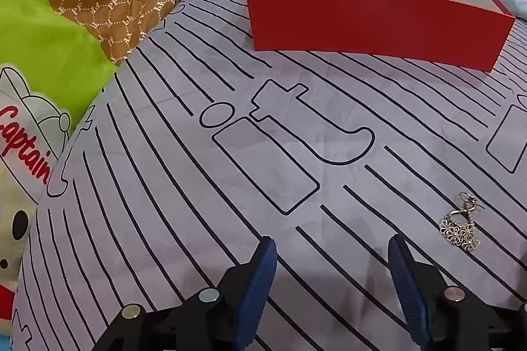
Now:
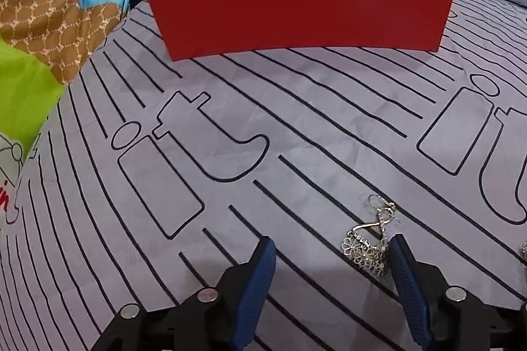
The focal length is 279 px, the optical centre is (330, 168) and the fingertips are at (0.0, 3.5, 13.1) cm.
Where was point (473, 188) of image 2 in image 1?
[525, 185]
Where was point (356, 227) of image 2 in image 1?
[452, 212]
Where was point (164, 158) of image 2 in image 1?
[270, 139]
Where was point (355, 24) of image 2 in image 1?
[431, 42]
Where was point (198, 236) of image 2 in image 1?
[316, 212]
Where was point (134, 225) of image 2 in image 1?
[241, 201]
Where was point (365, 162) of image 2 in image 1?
[451, 158]
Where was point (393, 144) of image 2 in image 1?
[469, 145]
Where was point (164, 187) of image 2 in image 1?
[273, 166]
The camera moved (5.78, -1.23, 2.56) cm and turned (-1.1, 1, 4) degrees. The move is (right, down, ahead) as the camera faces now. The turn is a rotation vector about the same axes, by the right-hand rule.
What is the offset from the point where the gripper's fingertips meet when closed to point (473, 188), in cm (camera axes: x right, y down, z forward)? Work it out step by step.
Same point in image 1: (525, 185)
Lens distortion: too large to triangulate
Depth ≈ 14.1 cm
Right of the camera ≈ 8.0 cm
Down from the camera ≈ 1.1 cm
Offset = (right, down, depth) - fingertips = (8.0, 1.1, 14.1) - (0.0, 3.5, 13.1) = (8.0, -2.4, 1.0) cm
Between the fingers? no
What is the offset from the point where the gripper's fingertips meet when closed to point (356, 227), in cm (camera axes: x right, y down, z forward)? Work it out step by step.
Same point in image 1: (452, 212)
Lens distortion: too large to triangulate
Depth ≈ 13.0 cm
Right of the camera = (x - centre x) × depth / focal length = (356 - 330) × 13.0 / 279 = 1.2 cm
Down from the camera = (y - centre y) × depth / focal length = (227 - 168) × 13.0 / 279 = 2.7 cm
Offset = (right, down, depth) - fingertips = (1.2, 2.7, 13.0) - (0.0, 3.5, 13.1) = (1.2, -0.8, -0.1) cm
Between the fingers? yes
